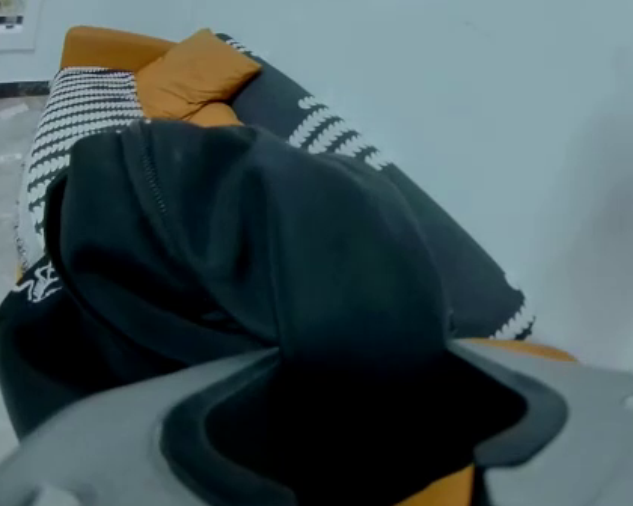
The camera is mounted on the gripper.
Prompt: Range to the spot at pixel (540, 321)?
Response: Approximately 355 mm

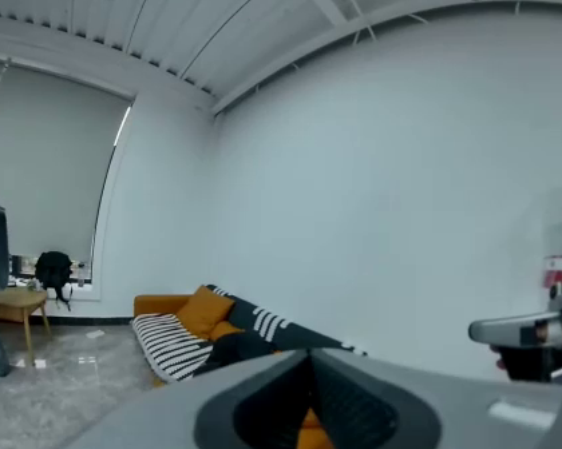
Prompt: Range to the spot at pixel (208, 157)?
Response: Approximately 2482 mm

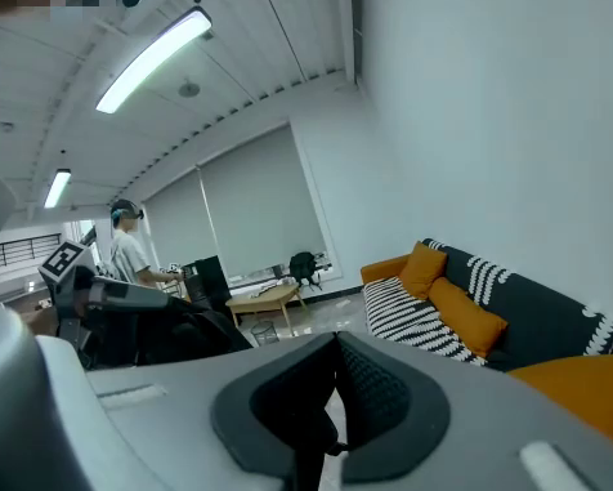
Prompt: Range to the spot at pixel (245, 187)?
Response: Approximately 2820 mm

